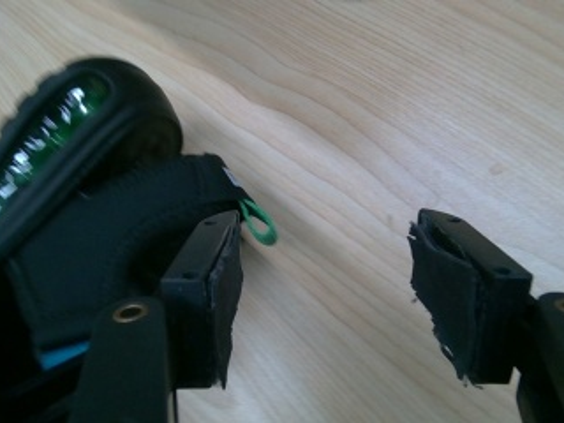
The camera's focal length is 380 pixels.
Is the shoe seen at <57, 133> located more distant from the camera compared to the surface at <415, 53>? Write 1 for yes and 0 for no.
0
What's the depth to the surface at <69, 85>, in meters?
approximately 0.13 meters
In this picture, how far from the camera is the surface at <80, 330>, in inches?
approximately 5 inches
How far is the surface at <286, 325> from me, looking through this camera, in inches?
approximately 6 inches
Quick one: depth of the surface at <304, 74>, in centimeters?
approximately 20 centimeters
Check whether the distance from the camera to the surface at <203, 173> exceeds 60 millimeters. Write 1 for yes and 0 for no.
1
